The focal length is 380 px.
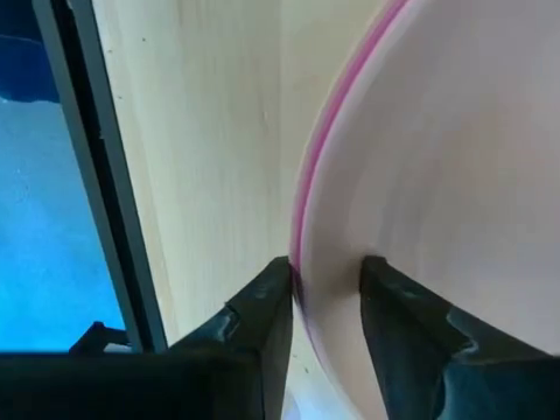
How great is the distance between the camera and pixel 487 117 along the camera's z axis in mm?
91

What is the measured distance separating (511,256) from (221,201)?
0.294 feet

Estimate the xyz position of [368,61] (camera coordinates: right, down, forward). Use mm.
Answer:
(20, -34, 85)

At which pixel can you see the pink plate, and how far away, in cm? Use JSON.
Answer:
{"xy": [327, 128], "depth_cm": 9.7}

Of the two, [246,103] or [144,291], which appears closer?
[246,103]

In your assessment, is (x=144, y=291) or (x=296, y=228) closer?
(x=296, y=228)

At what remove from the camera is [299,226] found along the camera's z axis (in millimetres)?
104

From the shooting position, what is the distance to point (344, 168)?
97 millimetres

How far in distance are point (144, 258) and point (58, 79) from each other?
2.57 inches

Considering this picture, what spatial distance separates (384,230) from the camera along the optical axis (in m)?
0.108

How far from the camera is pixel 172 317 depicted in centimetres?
15.5

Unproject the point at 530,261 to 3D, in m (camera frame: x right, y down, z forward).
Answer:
(0.075, 0.016, 0.110)

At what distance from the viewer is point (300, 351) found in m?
0.154

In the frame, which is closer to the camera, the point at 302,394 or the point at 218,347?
the point at 218,347

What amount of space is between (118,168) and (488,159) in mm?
110

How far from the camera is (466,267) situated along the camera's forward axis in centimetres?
11.3

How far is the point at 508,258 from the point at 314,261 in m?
0.059

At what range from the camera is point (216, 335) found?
62 millimetres
